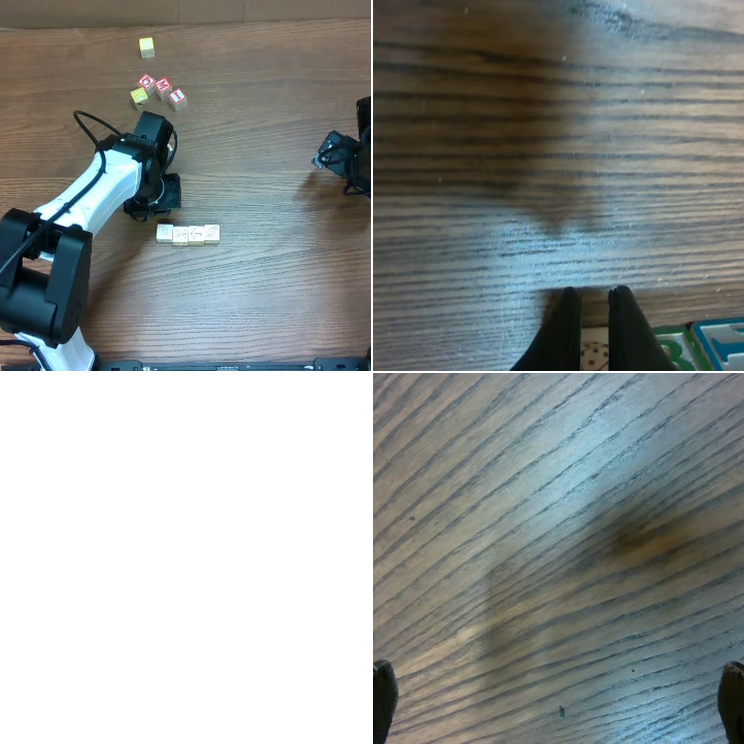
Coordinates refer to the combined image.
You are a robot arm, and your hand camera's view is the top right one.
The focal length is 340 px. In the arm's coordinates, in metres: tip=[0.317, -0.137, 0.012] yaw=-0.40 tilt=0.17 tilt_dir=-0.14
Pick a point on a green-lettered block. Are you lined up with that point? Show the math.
Green-lettered block: pixel (674, 354)
Spot straight below the gripper: (578, 258)
Gap right in the image ≈ 0.035 m
Gap up in the image ≈ -0.039 m
Image right, in the arm's axes = (cos(yaw), sin(yaw)) = (cos(-0.40), sin(-0.40)) = (0.921, -0.389)
Image up, in the arm's axes = (-sin(yaw), cos(yaw)) = (0.389, 0.921)
Move = gap right × image right + gap up × image up = 0.035 × (0.921, -0.389) + (-0.039) × (0.389, 0.921) = (0.017, -0.050) m
New position = tip + move = (0.317, -0.137) + (0.017, -0.050) = (0.334, -0.187) m
Length of the move = √(0.017² + (-0.050)²) = 0.053 m
Lined up (within 0.02 m)? 0.053 ≥ 0.02, so no
